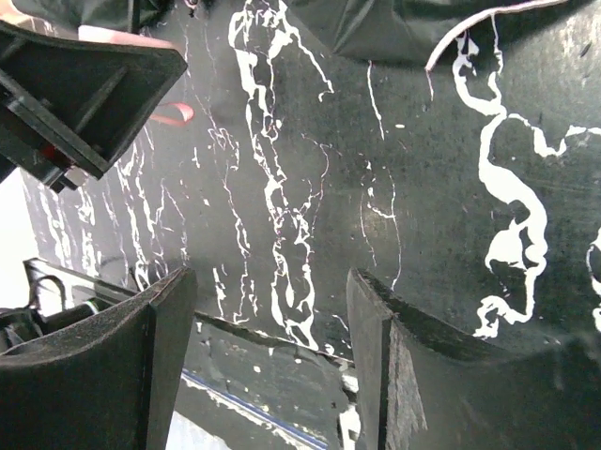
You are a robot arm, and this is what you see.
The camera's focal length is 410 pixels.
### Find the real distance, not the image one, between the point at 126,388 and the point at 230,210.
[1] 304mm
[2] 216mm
[2]

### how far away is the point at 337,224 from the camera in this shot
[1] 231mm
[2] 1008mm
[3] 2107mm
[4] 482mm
[1]

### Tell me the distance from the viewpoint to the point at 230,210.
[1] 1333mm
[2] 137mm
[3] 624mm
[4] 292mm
[4]

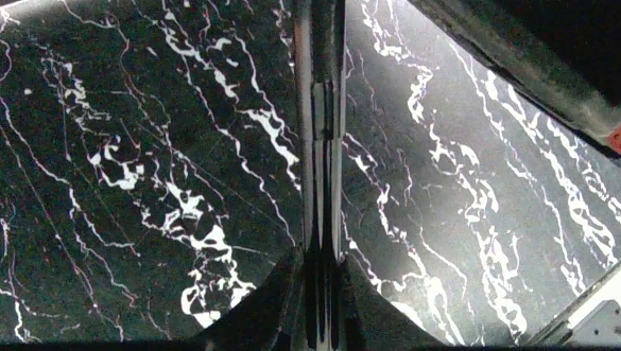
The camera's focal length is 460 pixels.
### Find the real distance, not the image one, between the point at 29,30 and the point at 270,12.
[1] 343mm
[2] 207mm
[2]

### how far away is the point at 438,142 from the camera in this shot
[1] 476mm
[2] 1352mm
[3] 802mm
[1]

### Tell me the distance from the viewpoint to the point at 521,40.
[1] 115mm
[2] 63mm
[2]

